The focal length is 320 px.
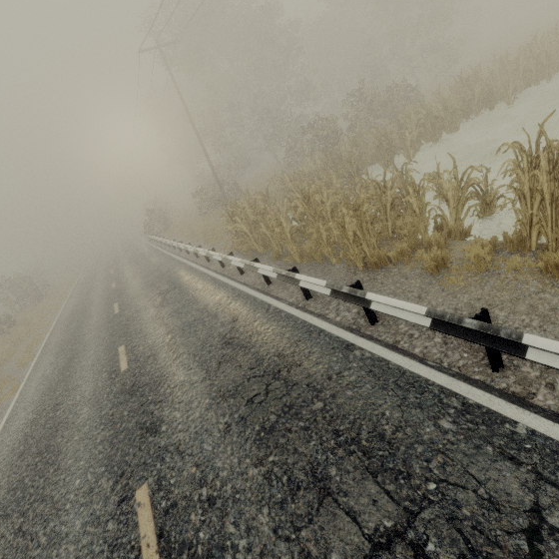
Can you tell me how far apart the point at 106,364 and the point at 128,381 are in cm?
200

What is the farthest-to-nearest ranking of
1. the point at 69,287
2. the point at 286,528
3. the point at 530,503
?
the point at 69,287, the point at 286,528, the point at 530,503

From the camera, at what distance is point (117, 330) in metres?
11.1

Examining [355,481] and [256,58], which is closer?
[355,481]

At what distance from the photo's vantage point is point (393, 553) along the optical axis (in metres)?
2.67

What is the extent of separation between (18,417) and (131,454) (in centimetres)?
611

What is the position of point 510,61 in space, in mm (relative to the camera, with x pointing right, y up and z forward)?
(10457, 9876, 13840)

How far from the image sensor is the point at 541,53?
14.0 m

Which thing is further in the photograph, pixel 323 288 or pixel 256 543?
pixel 323 288

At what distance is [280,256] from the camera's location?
10.5m

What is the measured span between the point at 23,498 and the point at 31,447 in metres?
1.70

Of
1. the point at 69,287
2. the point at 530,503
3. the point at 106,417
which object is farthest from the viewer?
the point at 69,287

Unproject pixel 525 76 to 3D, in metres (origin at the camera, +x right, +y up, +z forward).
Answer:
(11.35, 9.37, 14.12)

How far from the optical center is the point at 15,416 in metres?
9.15

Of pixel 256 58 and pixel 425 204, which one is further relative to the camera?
pixel 256 58

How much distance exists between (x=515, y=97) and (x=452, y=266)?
43.4 ft

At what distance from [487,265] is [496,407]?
2.67 metres

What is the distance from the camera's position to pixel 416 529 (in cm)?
274

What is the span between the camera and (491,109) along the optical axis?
14345 mm

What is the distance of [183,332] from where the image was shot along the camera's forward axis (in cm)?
836

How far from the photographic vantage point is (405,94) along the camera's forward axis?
21769 mm

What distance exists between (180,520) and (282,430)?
1498 mm
